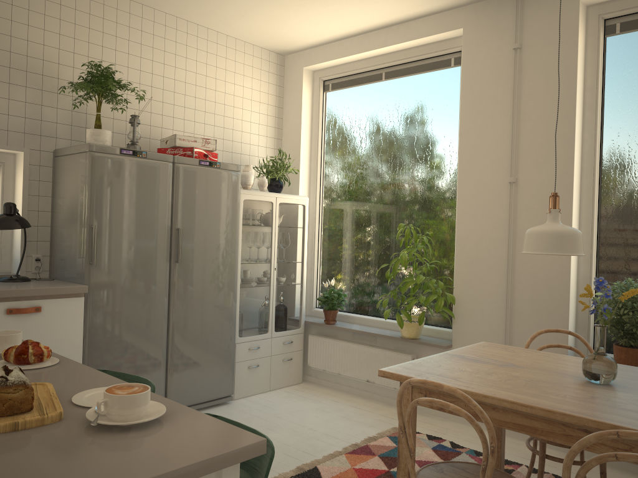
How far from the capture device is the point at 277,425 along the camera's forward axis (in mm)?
3644

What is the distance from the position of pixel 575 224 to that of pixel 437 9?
179 centimetres

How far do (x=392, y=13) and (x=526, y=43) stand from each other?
1003mm

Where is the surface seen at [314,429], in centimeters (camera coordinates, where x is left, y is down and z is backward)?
(3, 127, -359)

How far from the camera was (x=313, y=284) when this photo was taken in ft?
16.3

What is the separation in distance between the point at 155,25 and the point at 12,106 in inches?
48.6

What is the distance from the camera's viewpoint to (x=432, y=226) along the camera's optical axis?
419 cm

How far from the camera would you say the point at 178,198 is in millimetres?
3678

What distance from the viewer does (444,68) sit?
4.15 metres

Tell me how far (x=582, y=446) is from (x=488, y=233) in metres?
2.43

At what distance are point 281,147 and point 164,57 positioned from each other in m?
1.34

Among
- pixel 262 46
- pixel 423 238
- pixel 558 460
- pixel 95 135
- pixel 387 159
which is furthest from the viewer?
pixel 262 46

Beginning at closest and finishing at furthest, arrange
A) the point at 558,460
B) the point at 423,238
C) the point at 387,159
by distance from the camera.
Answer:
the point at 558,460, the point at 423,238, the point at 387,159

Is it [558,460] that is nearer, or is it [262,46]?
[558,460]

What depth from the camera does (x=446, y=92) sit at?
13.6 ft

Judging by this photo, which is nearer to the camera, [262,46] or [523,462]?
[523,462]

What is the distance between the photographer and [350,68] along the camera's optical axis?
4728mm

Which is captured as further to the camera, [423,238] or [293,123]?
[293,123]

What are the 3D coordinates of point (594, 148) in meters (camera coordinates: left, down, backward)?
(-1.70, -0.53, -3.41)

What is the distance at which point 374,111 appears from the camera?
4.59 m

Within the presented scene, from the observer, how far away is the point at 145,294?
351 centimetres

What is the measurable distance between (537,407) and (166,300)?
2.55 meters

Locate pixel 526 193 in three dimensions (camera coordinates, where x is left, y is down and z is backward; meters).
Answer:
(-1.33, -0.27, -3.54)
